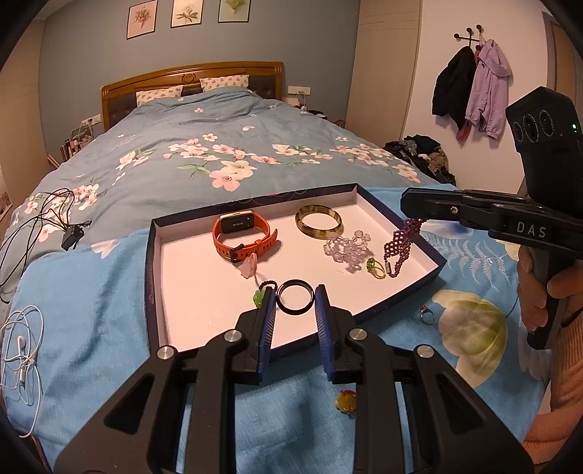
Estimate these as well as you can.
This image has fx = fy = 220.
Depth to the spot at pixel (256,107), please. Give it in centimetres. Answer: 149.7cm
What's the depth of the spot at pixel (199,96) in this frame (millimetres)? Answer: 1459mm
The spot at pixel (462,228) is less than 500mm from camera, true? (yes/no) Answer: Yes
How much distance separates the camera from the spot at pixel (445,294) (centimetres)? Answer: 21.4cm
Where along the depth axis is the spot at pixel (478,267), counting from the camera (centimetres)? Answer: 25.1cm
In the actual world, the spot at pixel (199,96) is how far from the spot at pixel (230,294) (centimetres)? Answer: 187.4cm
